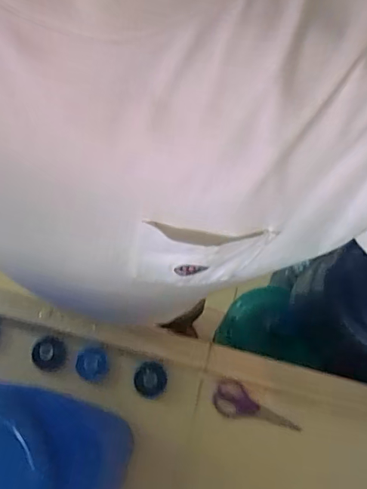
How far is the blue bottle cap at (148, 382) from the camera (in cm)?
72.6
